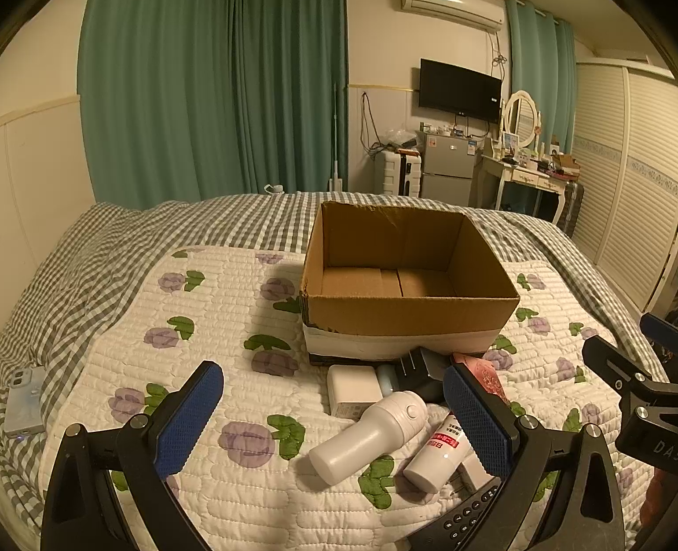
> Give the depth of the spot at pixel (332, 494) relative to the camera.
Approximately 5.8 inches.
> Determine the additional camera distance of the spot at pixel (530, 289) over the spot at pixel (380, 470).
Approximately 8.8 inches.
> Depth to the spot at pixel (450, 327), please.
Approximately 9.5 inches.
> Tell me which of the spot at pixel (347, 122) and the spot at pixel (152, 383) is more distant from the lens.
The spot at pixel (347, 122).
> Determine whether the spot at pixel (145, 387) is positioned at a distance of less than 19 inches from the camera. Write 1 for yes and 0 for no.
1
